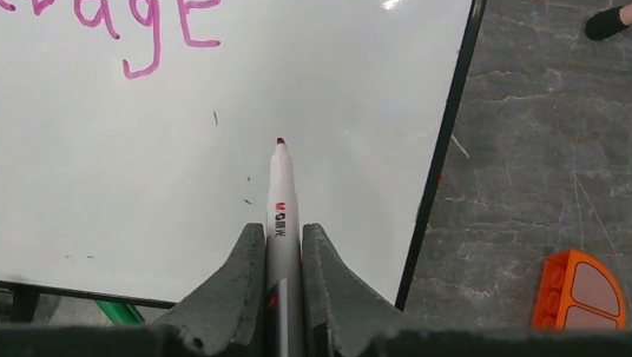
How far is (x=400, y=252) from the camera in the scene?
0.897ft

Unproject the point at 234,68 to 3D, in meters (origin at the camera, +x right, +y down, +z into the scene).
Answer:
(-0.037, -0.049, 0.225)

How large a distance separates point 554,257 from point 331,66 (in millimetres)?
207

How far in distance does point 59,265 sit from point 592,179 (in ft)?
1.16

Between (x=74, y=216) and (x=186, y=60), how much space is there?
0.364 ft

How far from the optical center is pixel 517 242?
0.34m

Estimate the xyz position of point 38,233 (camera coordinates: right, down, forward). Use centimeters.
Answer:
(-15.3, 3.0, 27.3)

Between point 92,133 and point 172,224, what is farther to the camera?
point 172,224

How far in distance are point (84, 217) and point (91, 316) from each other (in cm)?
8.2

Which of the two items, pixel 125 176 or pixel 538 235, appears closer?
pixel 125 176

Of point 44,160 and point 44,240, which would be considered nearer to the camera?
point 44,160

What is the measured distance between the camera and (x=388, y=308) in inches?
3.43

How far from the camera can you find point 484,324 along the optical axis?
32.7 centimetres

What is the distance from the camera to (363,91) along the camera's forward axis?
0.750 feet

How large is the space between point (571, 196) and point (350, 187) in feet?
0.62

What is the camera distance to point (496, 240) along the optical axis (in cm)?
34.5

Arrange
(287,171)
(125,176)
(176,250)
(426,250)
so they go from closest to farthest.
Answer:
(287,171) < (125,176) < (176,250) < (426,250)

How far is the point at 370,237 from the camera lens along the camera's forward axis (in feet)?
0.88

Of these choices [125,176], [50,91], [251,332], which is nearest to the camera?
[251,332]

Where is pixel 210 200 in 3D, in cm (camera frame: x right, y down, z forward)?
(-5.4, 1.1, 25.9)

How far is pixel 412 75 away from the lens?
224 millimetres

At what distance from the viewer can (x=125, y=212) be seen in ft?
0.87

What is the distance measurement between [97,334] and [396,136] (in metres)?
0.21
